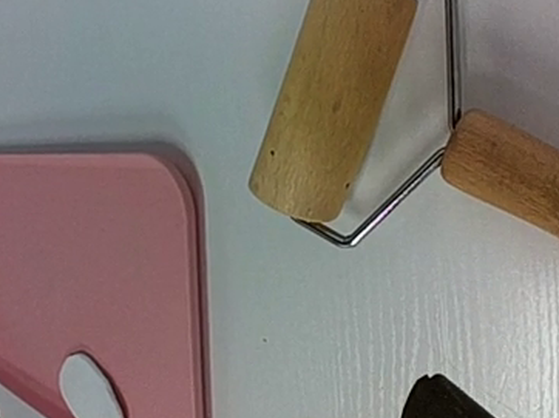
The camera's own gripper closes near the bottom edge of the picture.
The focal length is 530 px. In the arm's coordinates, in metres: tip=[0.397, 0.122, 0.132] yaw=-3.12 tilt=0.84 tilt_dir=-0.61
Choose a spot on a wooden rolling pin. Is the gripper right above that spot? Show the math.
Wooden rolling pin: at (332, 93)
Spot straight below the gripper: (438, 268)
Gap right in the picture ≈ -0.030 m
Gap up in the picture ≈ 0.069 m
Picture right, in the arm's axes = (cos(yaw), sin(yaw)) = (cos(-3.12), sin(-3.12)) = (-1.000, -0.022)
Picture up, in the arm's axes = (-sin(yaw), cos(yaw)) = (0.022, -1.000)
Move = gap right × picture right + gap up × picture up = -0.030 × (-1.000, -0.022) + 0.069 × (0.022, -1.000) = (0.032, -0.068) m
Goal = tip + move = (0.397, 0.122) + (0.032, -0.068) = (0.429, 0.054) m
Distance to move = √(0.032² + (-0.068)²) = 0.075 m
Lined up (within 0.02 m)? 0.075 ≥ 0.02, so no
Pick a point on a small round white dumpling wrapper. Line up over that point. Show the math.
Small round white dumpling wrapper: at (93, 398)
Spot straight below the gripper: (438, 268)
Gap right in the picture ≈ -0.234 m
Gap up in the picture ≈ -0.135 m
Picture right, in the arm's axes = (cos(yaw), sin(yaw)) = (cos(-3.12), sin(-3.12)) = (-1.000, -0.022)
Picture up, in the arm's axes = (-sin(yaw), cos(yaw)) = (0.022, -1.000)
Move = gap right × picture right + gap up × picture up = -0.234 × (-1.000, -0.022) + (-0.135) × (0.022, -1.000) = (0.231, 0.140) m
Goal = tip + move = (0.397, 0.122) + (0.231, 0.140) = (0.628, 0.262) m
Distance to move = √(0.231² + 0.140²) = 0.270 m
Already lined up (within 0.02 m)? 0.270 ≥ 0.02, so no
